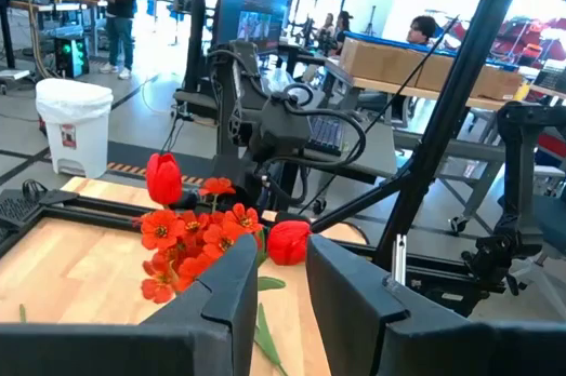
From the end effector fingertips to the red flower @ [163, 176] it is 0.219 m.
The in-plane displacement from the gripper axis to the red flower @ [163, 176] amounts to 0.084 m to the left and 0.035 m down.
